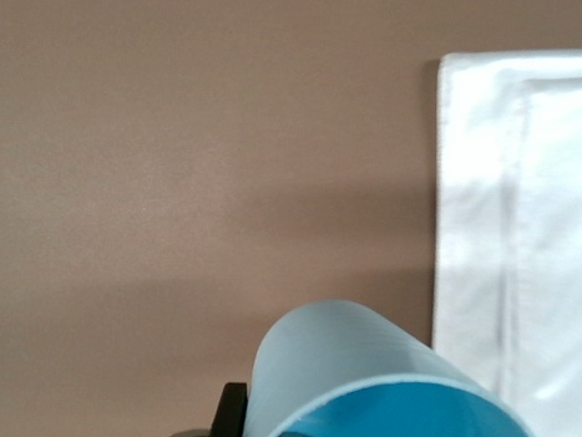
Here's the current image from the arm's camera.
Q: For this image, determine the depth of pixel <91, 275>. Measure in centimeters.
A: 29.2
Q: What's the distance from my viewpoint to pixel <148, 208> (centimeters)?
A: 29.1
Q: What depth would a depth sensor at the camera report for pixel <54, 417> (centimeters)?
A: 29.3
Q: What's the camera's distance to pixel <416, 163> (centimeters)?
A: 29.2
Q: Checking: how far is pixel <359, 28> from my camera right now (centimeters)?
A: 29.1
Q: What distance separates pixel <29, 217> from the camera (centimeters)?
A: 29.0
